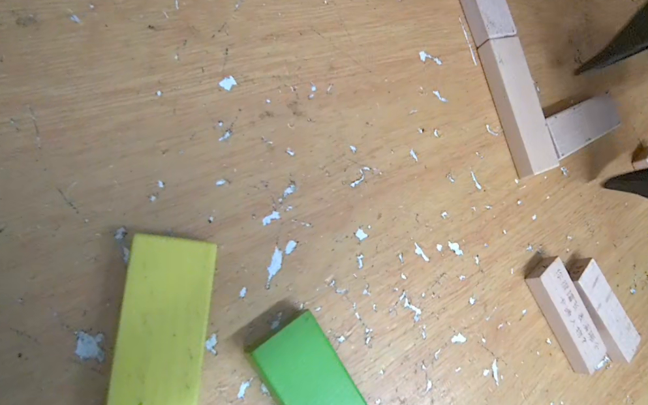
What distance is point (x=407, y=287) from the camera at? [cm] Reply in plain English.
The distance between the lens and point (x=407, y=287) is 23.6 cm.
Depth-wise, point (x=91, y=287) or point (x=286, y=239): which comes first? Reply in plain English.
Looking at point (x=91, y=287) and point (x=286, y=239), the camera sits closer to point (x=91, y=287).
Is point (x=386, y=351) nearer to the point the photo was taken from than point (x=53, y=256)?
no
